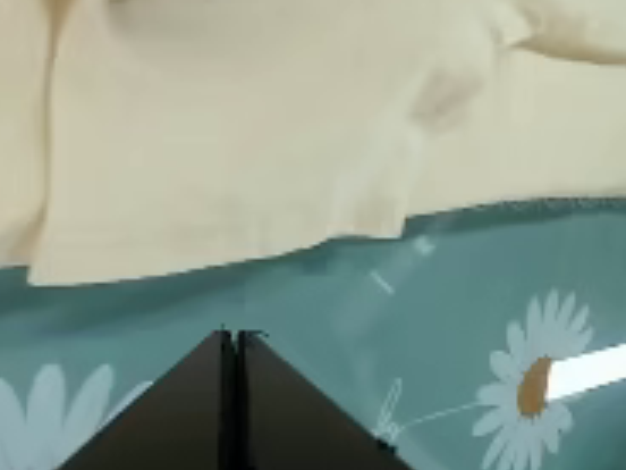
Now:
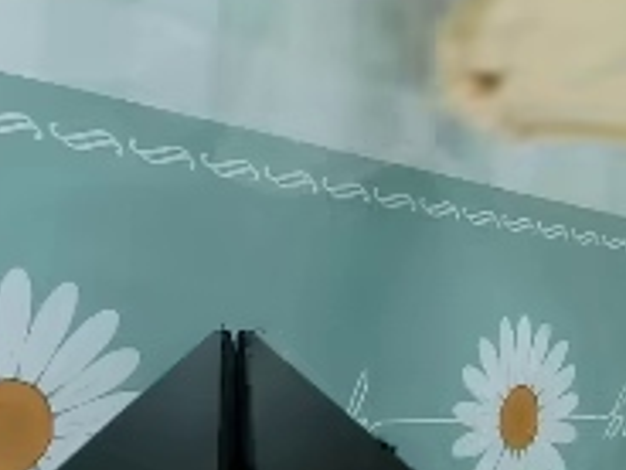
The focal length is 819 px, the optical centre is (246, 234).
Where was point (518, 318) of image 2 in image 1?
[547, 294]
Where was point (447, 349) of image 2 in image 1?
[476, 339]
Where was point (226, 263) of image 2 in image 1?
[264, 307]
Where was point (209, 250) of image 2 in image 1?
[247, 298]
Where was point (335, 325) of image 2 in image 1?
[370, 342]
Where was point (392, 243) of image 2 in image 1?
[432, 248]
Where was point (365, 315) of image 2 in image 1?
[401, 325]
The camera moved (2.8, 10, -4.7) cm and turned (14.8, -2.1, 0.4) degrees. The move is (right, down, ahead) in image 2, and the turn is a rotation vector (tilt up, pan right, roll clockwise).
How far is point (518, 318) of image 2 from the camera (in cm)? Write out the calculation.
In image 1: (547, 294)
Lens distortion: small
Without the rotation = (547, 294) rotated by (-14.8, 2.1, -0.4) degrees = (601, 516)
Shift in y = 516 - 318 = 198 px
Pixels from centre = 516 - 234 = 282 px
Depth = (focal length * move down - pixels from centre * move ahead) / shift = (819 * 10 - 282 * (-4.7)) / 198 = (8190 - (-1325.4)) / 198 = 9515.4 / 198 = 48.1 cm
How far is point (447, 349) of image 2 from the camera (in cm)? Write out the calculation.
In image 1: (476, 339)
Lens distortion: small
Without the rotation = (476, 339) rotated by (-14.8, 2.1, -0.4) degrees = (528, 567)
Shift in y = 567 - 349 = 218 px
Pixels from centre = 567 - 234 = 333 px
Depth = (focal length * move down - pixels from centre * move ahead) / shift = (819 * 10 - 333 * (-4.7)) / 218 = (8190 - (-1565.1)) / 218 = 9755.1 / 218 = 44.7 cm
